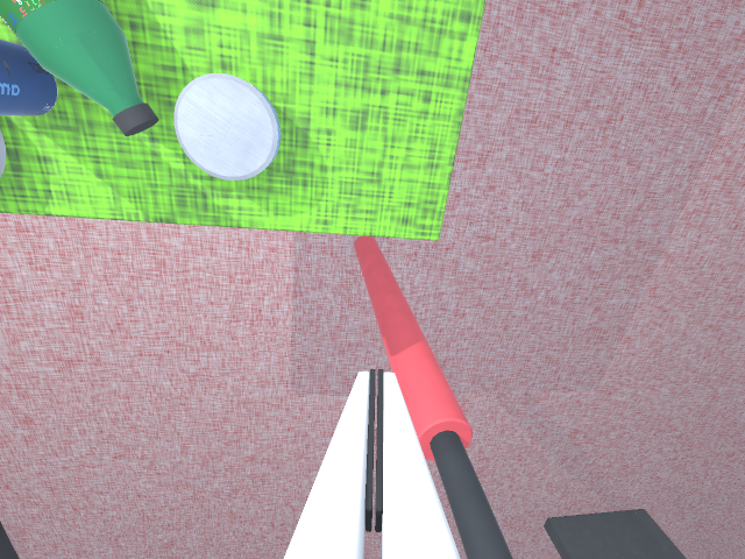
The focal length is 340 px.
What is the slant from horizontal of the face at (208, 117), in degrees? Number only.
0

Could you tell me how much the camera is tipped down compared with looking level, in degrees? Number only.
64

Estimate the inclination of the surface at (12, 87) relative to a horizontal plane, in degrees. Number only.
90

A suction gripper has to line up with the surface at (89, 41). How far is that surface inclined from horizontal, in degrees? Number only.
41

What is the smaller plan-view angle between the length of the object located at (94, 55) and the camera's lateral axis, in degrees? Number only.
64

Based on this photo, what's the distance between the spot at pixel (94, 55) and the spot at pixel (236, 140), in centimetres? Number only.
10

